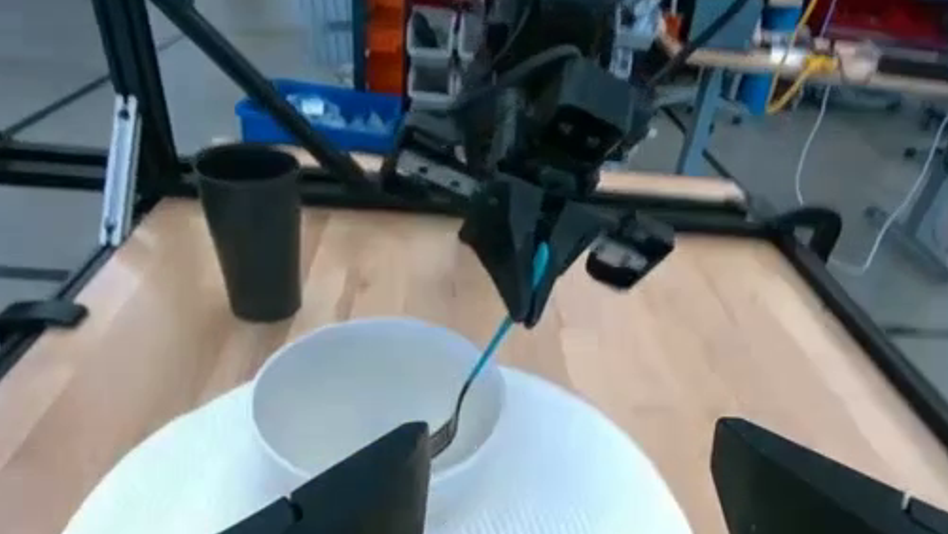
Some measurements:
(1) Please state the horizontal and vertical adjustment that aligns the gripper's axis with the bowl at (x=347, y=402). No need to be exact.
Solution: left 0.12 meters, down 0.14 meters
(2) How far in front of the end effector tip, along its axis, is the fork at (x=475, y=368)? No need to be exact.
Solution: 0.28 meters
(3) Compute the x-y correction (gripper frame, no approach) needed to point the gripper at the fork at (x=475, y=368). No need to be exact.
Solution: left 0.03 meters, down 0.10 meters
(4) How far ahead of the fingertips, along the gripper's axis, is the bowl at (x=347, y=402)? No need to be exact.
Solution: 0.29 meters
